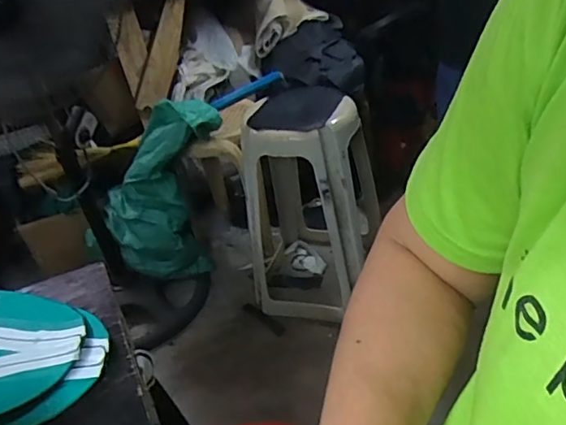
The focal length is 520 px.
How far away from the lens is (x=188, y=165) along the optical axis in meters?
1.82

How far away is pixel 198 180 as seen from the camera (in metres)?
1.87

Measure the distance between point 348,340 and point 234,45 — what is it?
5.839ft

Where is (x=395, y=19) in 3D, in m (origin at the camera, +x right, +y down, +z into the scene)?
(0.371, -0.618, 1.702)

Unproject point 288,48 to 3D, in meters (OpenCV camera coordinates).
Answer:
(0.024, -0.485, 1.594)

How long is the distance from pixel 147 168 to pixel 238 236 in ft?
1.54

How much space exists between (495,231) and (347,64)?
1382 mm

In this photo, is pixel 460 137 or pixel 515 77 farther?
pixel 460 137

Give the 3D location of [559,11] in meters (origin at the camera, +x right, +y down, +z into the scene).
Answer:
(0.109, -0.079, 0.202)

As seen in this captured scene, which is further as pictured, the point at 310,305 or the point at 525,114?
the point at 310,305

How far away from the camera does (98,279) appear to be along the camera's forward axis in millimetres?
533

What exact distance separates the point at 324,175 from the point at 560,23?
995 mm

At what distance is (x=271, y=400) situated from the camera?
1189 millimetres

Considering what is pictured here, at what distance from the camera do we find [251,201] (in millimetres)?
1339

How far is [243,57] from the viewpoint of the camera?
5.699 feet

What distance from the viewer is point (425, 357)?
0.991 ft

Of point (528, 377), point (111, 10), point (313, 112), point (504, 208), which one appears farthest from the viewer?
point (111, 10)

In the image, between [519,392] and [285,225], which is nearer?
[519,392]

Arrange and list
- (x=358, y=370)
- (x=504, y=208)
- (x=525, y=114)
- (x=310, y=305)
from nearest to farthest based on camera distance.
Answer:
1. (x=525, y=114)
2. (x=504, y=208)
3. (x=358, y=370)
4. (x=310, y=305)

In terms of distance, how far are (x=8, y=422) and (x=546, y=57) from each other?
422 millimetres

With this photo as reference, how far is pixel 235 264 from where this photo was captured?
1680mm

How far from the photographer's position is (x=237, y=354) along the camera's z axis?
4.478ft

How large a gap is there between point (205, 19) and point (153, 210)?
705 mm
